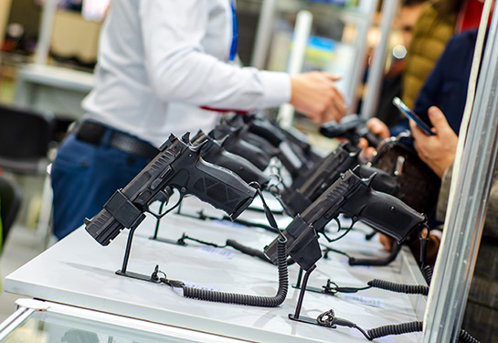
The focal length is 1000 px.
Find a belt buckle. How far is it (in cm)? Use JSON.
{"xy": [90, 133], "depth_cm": 198.1}
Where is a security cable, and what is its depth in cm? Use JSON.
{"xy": [235, 295], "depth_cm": 133.9}
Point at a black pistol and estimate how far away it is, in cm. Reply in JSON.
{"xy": [160, 185], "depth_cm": 139.5}
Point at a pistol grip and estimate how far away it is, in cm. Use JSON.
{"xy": [220, 188], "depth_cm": 144.4}
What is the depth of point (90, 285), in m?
1.291
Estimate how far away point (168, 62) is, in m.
1.757
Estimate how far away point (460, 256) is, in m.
1.236
